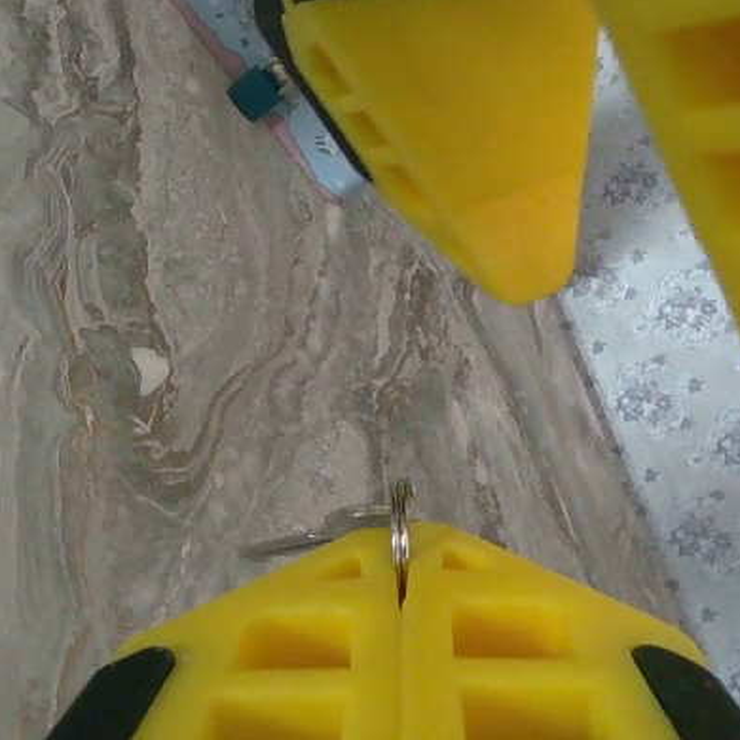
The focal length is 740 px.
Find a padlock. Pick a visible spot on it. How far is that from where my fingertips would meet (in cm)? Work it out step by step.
Where the fingertips would meet: pixel (402, 565), depth ≈ 9.4 cm
Padlock: pixel (253, 92), depth ≈ 43.3 cm
Ahead = object depth − fingertip depth = 43.3 − 9.4 = 33.9 cm
Right of the fingertips ≈ -8.4 cm
Down from the fingertips ≈ -14.8 cm
Straight-line distance = √(ahead² + right² + down²) = √(33.9² + (-8.4)² + (-14.8)²) = 37.9 cm
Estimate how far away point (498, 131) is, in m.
0.105
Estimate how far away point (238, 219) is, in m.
0.402
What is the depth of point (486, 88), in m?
0.103
